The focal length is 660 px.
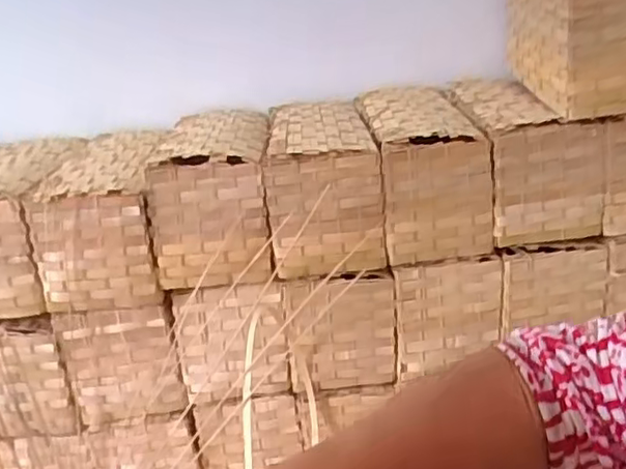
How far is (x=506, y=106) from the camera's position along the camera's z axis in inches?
43.44

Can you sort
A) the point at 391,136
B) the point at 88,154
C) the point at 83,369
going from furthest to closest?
the point at 88,154 → the point at 83,369 → the point at 391,136

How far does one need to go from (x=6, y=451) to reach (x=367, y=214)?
2.558 feet

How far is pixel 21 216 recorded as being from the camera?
1075 millimetres

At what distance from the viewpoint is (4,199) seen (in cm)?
106.8

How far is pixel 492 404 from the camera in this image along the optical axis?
12.41 inches

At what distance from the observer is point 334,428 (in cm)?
119.5

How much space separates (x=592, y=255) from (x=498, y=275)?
0.518ft

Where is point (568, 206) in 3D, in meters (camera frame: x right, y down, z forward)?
(0.414, -0.045, 1.042)

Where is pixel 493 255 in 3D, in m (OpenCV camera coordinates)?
(0.303, 0.035, 1.085)

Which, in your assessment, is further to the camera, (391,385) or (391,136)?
(391,385)

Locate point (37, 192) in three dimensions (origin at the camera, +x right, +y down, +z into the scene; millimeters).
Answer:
(-440, -68, 1076)

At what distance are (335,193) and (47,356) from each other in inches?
22.45

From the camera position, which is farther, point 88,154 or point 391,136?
point 88,154

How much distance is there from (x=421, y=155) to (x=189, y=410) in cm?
60.6

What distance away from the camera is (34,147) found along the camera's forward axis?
4.475ft

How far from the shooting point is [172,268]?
1.092 meters

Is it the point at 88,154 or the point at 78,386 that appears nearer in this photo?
the point at 78,386

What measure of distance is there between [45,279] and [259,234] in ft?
1.176

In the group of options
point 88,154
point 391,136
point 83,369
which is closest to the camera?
point 391,136

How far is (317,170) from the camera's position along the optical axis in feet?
3.410

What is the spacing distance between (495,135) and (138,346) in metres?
0.691

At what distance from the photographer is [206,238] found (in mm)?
1074
